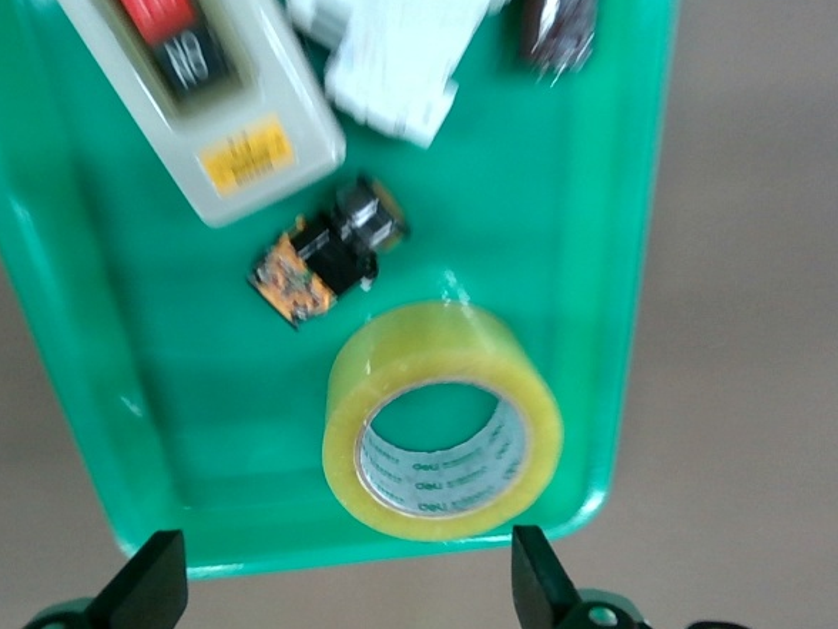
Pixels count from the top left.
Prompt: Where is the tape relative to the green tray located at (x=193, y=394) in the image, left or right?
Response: right

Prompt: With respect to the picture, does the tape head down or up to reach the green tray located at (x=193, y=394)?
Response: up

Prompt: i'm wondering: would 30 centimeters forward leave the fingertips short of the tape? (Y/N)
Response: N

